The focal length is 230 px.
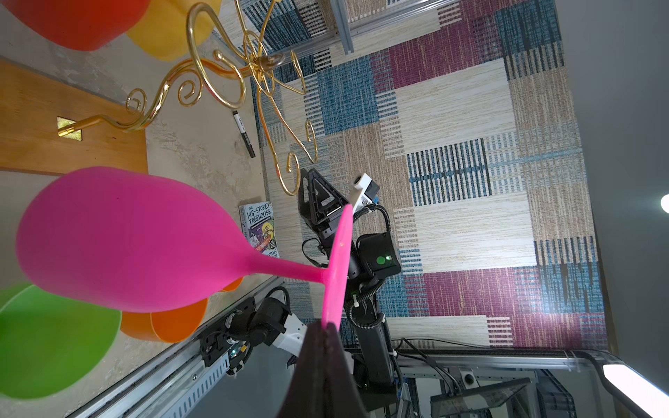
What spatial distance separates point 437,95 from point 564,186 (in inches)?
16.22

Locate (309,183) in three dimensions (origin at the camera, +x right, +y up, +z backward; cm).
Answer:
(-1.8, 2.8, -36.6)

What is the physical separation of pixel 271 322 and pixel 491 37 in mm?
935

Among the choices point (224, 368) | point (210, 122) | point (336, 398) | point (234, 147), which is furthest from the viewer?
point (234, 147)

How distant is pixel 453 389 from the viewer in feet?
1.97

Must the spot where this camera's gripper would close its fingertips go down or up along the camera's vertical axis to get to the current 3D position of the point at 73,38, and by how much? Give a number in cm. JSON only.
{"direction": "up", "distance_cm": 18.0}

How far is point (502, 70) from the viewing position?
26.34 inches

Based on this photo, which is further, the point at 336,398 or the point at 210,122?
the point at 210,122

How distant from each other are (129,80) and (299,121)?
51.3 centimetres

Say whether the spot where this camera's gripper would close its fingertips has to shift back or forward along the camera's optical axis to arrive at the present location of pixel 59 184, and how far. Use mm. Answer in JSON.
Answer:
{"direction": "forward", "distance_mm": 22}

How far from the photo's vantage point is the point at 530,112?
0.65 m

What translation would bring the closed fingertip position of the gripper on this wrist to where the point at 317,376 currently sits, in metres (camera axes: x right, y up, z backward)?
(0.000, 0.005, 0.029)

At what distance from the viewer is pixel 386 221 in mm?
474

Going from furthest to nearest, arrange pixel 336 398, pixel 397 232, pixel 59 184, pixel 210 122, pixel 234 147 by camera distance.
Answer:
pixel 397 232
pixel 234 147
pixel 210 122
pixel 59 184
pixel 336 398

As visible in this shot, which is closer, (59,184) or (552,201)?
(59,184)

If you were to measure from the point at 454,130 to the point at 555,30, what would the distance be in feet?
1.09

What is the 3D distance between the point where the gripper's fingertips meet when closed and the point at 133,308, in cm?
8.9

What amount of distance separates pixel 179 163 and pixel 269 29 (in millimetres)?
518

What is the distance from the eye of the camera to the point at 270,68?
0.767ft

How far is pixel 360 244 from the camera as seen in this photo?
435 mm

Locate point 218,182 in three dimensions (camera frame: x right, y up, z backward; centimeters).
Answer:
(-27.4, 4.8, -62.6)

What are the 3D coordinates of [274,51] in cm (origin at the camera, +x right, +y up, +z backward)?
(-16.9, 51.2, -85.4)

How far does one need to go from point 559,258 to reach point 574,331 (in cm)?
19.4

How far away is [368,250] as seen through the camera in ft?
1.38

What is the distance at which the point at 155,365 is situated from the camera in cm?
41.1

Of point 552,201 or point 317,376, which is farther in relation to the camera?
point 552,201

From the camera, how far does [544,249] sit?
25.73 inches
